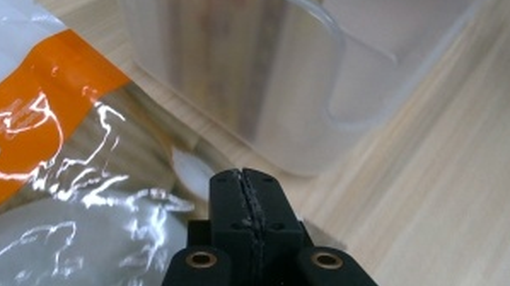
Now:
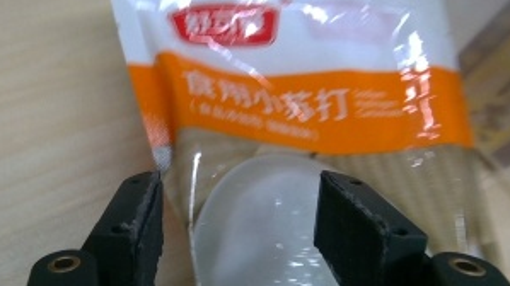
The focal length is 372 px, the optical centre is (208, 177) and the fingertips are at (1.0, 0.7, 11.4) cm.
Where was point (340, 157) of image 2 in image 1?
[24, 188]
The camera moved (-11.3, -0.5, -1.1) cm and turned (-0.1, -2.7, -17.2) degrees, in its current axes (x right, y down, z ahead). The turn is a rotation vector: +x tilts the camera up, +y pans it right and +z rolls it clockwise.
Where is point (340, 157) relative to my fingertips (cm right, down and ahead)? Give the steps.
Match in image 1: (24, 188)
Lens distortion: small
With the camera's turn undone = (24, 188) rotated by (0.1, 2.7, 17.2) degrees = (50, 136)
Parallax in x = 50 − 340 = -290 px
Pixels from centre = 50 − 208 = -158 px
Depth = (focal length × move right − pixels from centre × move ahead) ÷ parallax = (372 × (-11.3) − (-158) × (-1.1)) ÷ (-290) = (-4203.6 − 173.8) ÷ (-290) = -4377.4 ÷ (-290) = 15.1 cm
Right of the camera = (x − centre x) × depth ÷ focal length = (340 − 208) × 15.1 ÷ 372 = 5.4 cm
Down from the camera = (y − centre y) × depth ÷ focal length = (157 − 177) × 15.1 ÷ 372 = -0.8 cm
From the fingertips = (right, down, depth) − fingertips = (5.4, -0.8, 15.1) − (1.0, 0.7, 11.4) = (4.4, -1.5, 3.7) cm
Between the fingers? no
